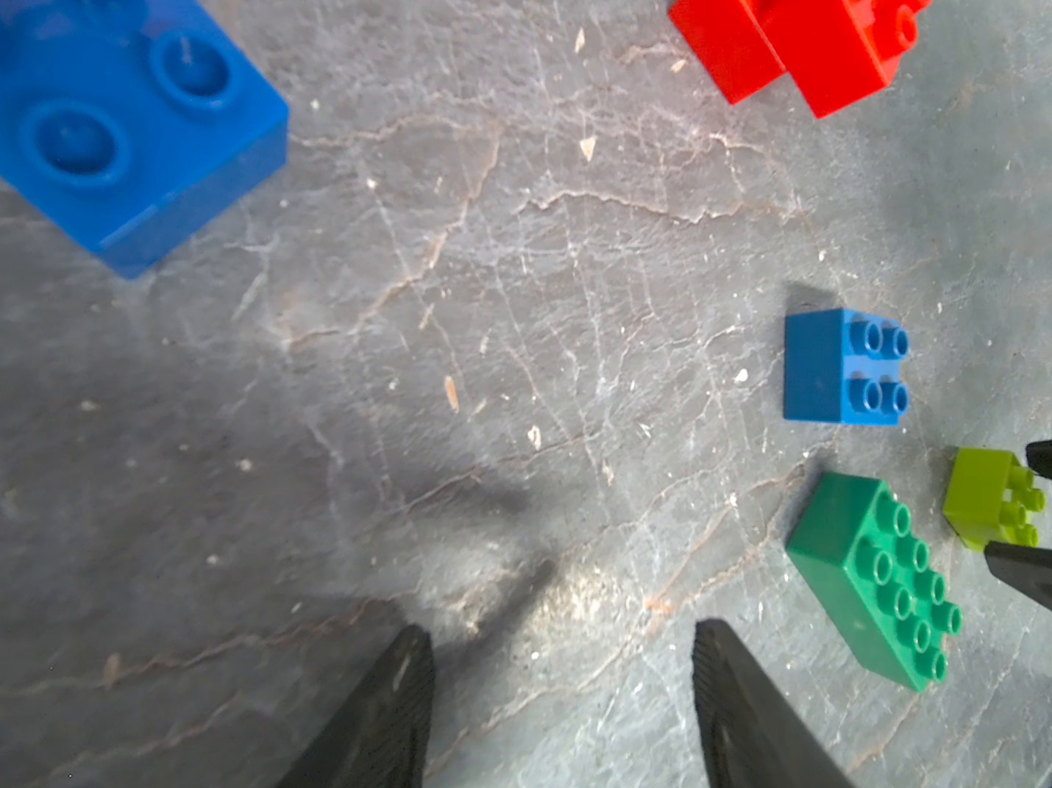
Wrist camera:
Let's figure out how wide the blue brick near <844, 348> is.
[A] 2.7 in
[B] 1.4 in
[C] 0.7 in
B

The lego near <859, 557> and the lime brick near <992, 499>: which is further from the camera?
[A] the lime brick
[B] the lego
A

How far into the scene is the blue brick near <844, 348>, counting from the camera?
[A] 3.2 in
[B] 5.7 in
B

